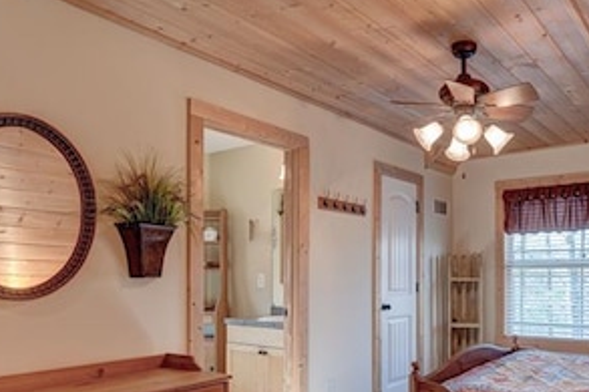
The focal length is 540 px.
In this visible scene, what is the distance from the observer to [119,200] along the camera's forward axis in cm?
306

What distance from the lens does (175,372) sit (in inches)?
115

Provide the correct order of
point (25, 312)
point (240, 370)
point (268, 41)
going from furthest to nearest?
point (240, 370) > point (268, 41) > point (25, 312)

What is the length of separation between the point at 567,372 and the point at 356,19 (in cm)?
244

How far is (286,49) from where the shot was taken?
3.33 meters

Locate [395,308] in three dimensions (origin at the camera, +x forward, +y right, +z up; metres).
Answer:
(4.91, 0.95, -1.06)

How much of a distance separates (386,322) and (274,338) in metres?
1.03

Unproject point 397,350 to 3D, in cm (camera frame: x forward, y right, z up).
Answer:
(489, 98, -147)

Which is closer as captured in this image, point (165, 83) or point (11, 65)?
point (11, 65)

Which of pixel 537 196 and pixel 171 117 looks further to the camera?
pixel 537 196

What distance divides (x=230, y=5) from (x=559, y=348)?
4202mm

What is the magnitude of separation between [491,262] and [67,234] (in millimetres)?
4089

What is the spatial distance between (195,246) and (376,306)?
193 centimetres

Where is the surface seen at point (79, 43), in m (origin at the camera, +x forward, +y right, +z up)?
(3.03, -1.00, 0.70)

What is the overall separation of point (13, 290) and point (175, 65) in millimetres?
1526

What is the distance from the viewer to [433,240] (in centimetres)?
550

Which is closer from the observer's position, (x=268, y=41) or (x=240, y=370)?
(x=268, y=41)

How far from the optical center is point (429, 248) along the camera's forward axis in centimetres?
543

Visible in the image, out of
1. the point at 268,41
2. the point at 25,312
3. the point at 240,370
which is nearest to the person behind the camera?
the point at 25,312

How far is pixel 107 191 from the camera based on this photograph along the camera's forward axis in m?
3.03

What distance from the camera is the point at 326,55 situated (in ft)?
11.1

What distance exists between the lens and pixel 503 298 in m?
5.28

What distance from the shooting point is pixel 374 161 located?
16.0 ft
